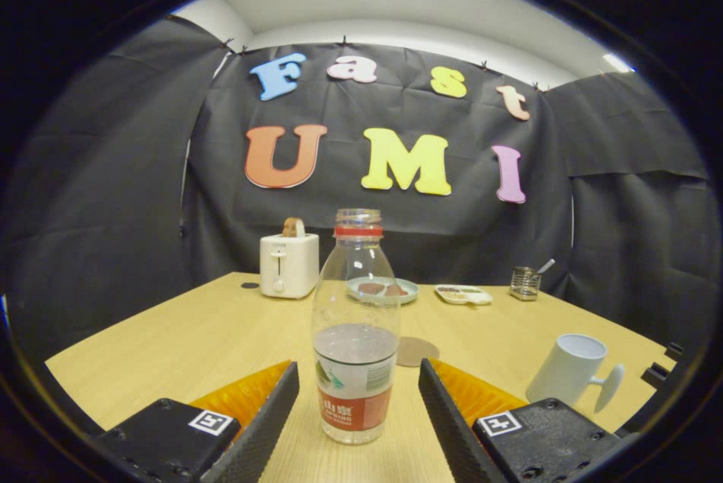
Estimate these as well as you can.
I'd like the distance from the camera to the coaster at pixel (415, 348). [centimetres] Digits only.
37.1
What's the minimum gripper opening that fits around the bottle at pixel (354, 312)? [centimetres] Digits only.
5.8
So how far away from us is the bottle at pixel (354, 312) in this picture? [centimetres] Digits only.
15.0
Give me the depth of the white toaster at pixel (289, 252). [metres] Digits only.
0.560
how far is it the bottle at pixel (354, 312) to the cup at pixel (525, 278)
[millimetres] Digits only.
734
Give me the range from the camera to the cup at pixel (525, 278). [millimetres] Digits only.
660
